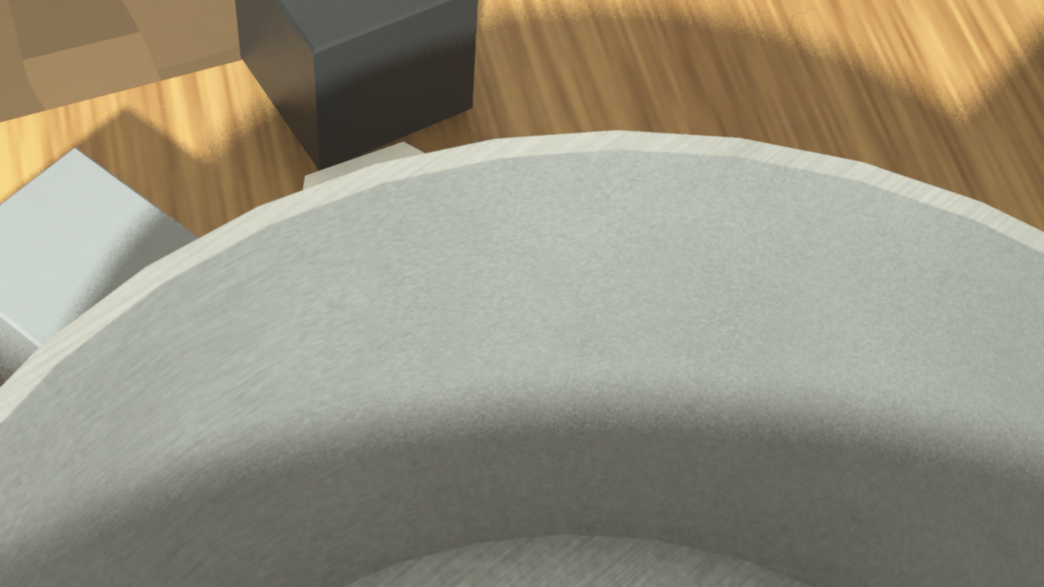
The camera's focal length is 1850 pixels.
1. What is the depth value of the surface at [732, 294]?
It's about 24.1 cm away.
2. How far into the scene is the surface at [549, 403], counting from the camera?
It's 26.2 cm away.
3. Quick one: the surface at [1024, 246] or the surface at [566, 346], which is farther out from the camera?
The surface at [566, 346] is the more distant one.
